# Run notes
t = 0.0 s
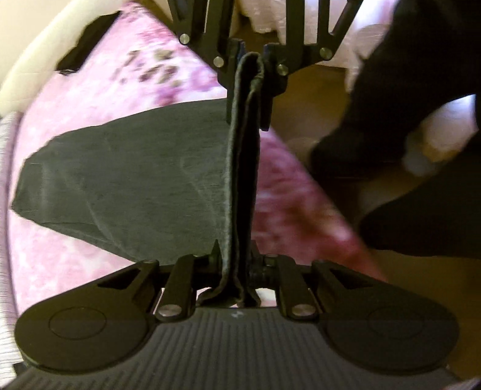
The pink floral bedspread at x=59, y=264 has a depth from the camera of three hundred sixty-five millimetres.
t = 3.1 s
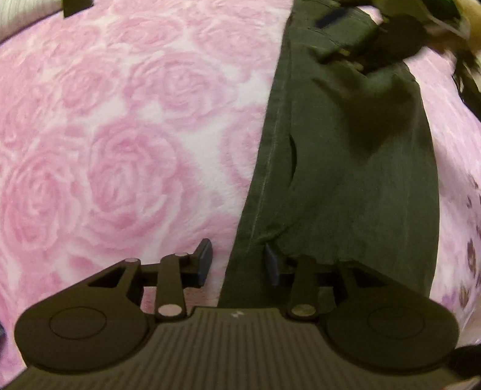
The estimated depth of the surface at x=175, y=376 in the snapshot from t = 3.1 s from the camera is thirty-seven millimetres.
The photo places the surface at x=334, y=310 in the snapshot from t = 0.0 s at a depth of sixty millimetres.
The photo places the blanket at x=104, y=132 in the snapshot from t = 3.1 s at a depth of one hundred seventy-four millimetres.
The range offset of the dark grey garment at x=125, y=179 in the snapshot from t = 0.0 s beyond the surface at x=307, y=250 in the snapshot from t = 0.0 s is one hundred nine millimetres.
